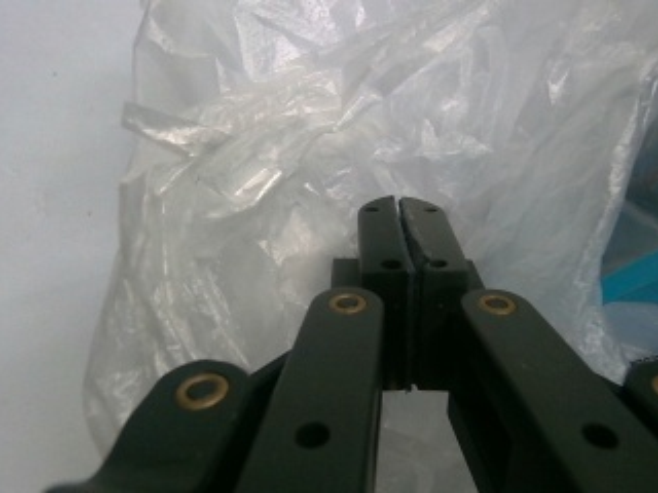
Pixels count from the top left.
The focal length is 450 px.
Prompt: the depth at the point at (276, 150)?
Response: 0.114 m from the camera.

Prompt: Report the depth value at the point at (395, 185).
Response: About 0.115 m.

Prompt: The point at (268, 171) — depth?
Response: The camera is 0.111 m from the point at (268, 171).

